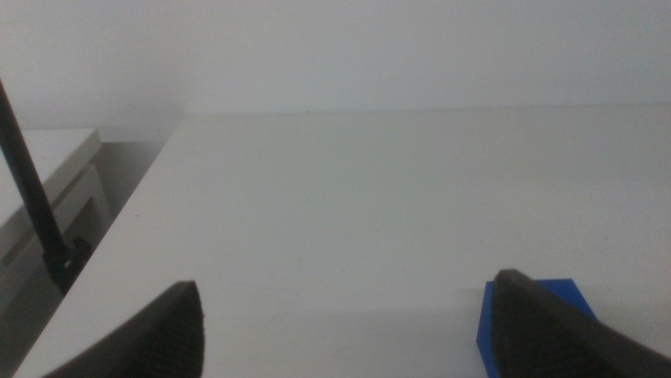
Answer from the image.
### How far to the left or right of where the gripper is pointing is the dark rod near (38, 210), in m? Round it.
0.26 left

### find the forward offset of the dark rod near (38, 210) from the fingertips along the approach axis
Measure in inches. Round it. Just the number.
11

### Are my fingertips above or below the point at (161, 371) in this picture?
above

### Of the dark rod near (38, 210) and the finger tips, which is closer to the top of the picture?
the dark rod near (38, 210)

